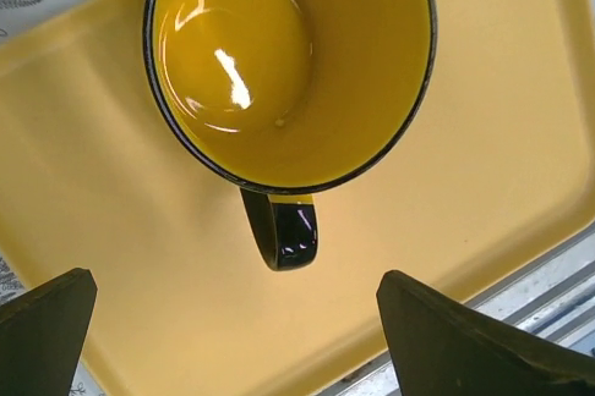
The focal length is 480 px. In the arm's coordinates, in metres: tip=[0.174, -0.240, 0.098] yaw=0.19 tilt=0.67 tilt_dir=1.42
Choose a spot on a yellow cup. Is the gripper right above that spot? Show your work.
Yellow cup: pixel (290, 28)
Where the gripper would land: (192, 216)
Error right in the picture ≈ 0.044 m
Error up in the picture ≈ 0.085 m
Picture right, in the arm's axes = (cos(yaw), sin(yaw)) = (cos(0.19), sin(0.19)) = (0.982, 0.189)
Picture up, in the arm's axes = (-sin(yaw), cos(yaw)) = (-0.189, 0.982)
Move = error right · picture right + error up · picture up = 0.044 · (0.982, 0.189) + 0.085 · (-0.189, 0.982) = (0.027, 0.092) m
Target = tip + move = (0.174, -0.240) + (0.027, 0.092) = (0.201, -0.148) m
Distance to move = √(0.027² + 0.092²) = 0.096 m
Lined up (within 0.02 m)? 0.096 ≥ 0.02, so no
